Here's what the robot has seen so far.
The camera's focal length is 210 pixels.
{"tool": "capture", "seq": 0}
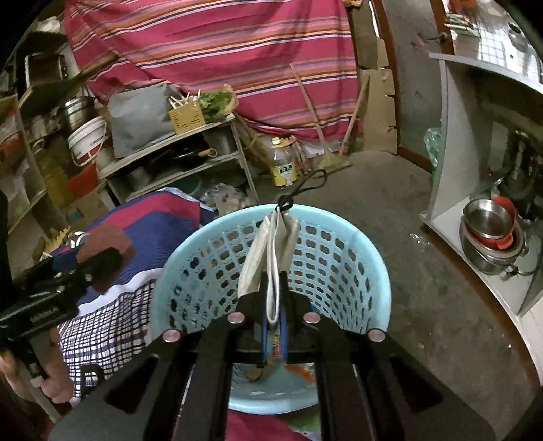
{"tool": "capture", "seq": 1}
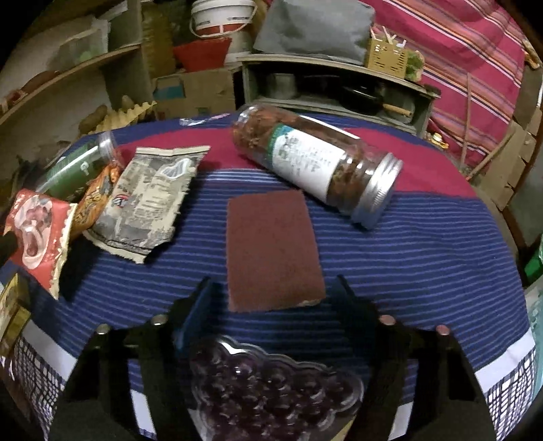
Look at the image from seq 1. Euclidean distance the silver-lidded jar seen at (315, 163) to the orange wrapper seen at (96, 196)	22.2 cm
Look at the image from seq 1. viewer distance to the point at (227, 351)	8.8 cm
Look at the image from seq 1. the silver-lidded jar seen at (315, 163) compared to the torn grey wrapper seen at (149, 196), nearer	the silver-lidded jar
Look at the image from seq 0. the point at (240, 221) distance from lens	29.1 cm
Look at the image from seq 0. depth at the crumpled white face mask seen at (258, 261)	12.5 cm
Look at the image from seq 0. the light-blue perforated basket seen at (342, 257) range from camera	25.2 cm
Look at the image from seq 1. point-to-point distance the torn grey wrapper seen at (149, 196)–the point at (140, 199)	0.9 cm
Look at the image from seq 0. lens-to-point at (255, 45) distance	94.9 cm
